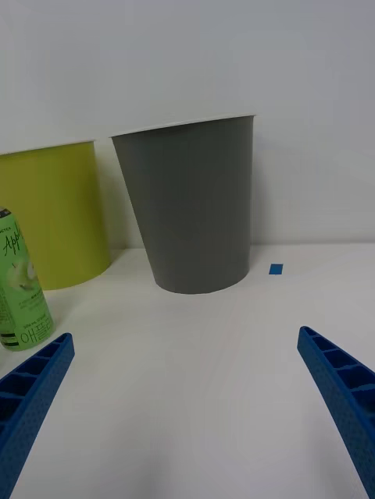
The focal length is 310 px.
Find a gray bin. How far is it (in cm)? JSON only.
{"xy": [191, 203], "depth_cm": 38.5}
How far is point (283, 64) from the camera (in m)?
0.46
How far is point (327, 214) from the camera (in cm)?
53.2
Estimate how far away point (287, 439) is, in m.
0.22
